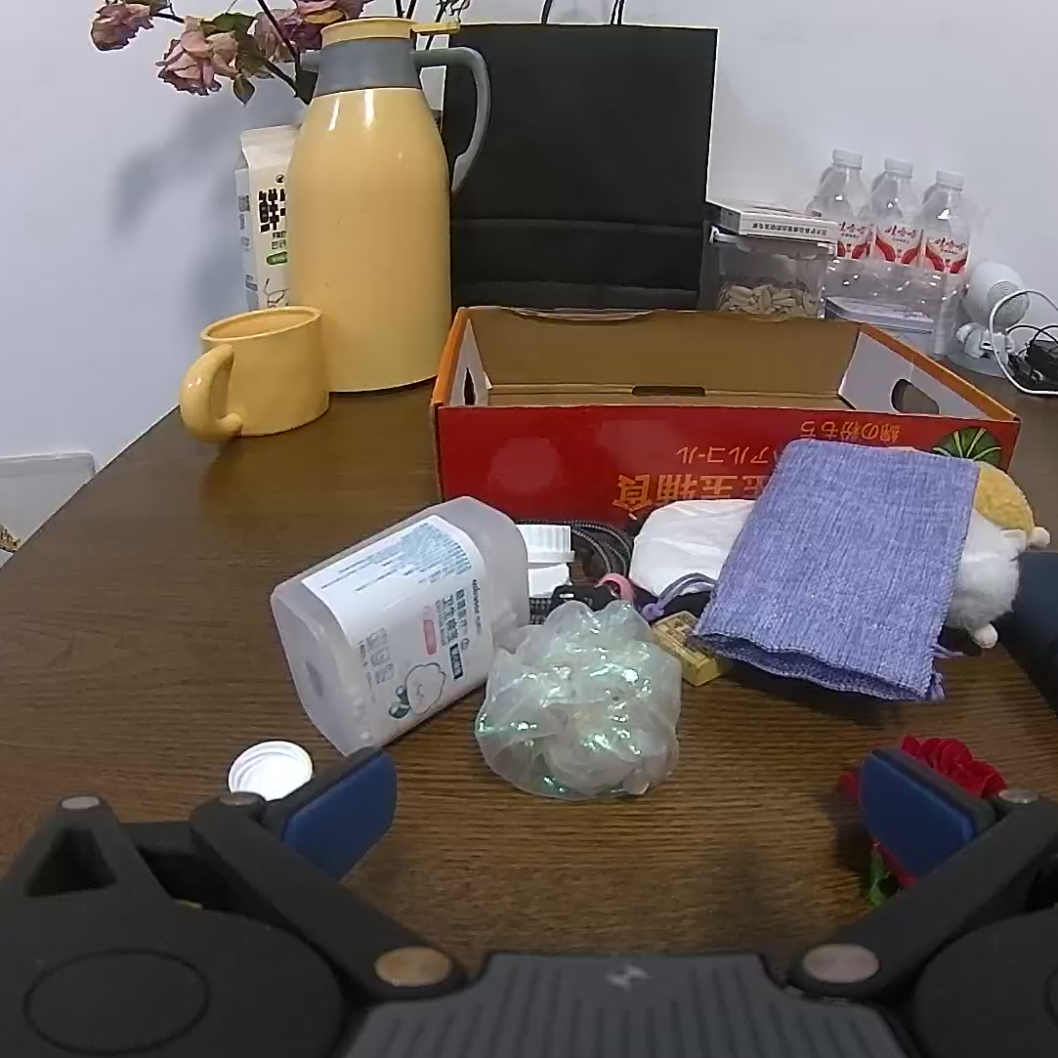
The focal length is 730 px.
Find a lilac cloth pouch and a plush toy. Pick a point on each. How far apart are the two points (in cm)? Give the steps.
Lilac cloth pouch: at (837, 576), depth ≈ 27.2 cm
Plush toy: at (989, 563), depth ≈ 27.5 cm
Gap across the image ≈ 6.8 cm
Depth gap = 27.5 - 27.2 = 0.3 cm
Total distance = sqrt(gap across the image^2 + depth gap^2) = sqrt(6.8^2 + 0.3^2) = 6.8 cm
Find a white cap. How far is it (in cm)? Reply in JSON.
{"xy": [273, 770], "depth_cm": 21.3}
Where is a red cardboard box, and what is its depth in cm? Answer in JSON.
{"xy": [593, 417], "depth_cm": 33.3}
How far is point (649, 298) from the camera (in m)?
0.652
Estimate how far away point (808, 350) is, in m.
0.557
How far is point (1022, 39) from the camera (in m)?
0.584
